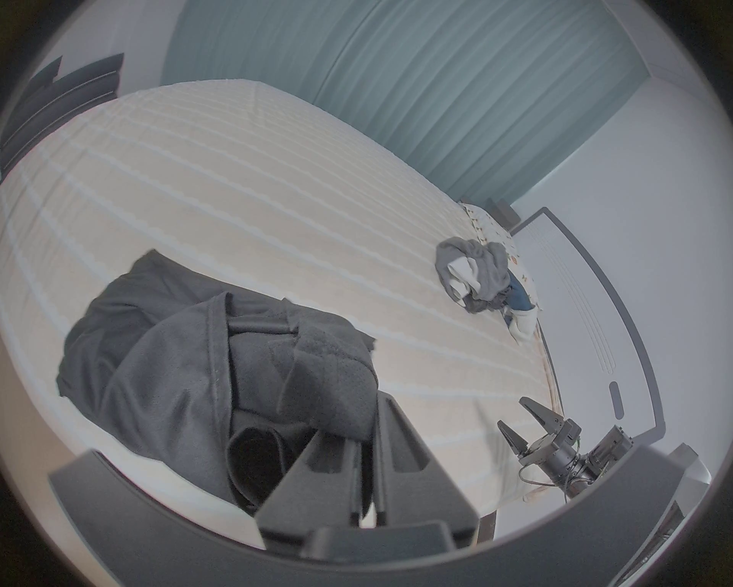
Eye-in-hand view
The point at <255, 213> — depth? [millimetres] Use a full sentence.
From the viewpoint of this photo, the point at <255, 213> is 270 mm away.
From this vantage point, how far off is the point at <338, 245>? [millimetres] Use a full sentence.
In camera coordinates, the point at <338, 245> has a depth of 334 mm.
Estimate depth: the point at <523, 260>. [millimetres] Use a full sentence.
The point at <523, 260> is at a depth of 1046 mm.
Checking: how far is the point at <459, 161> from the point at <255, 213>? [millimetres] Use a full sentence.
The real-world distance between the point at <459, 161> and the point at <255, 213> is approximately 1551 mm.
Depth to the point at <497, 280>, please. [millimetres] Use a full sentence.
The camera is separated from the point at <497, 280> by 434 mm.
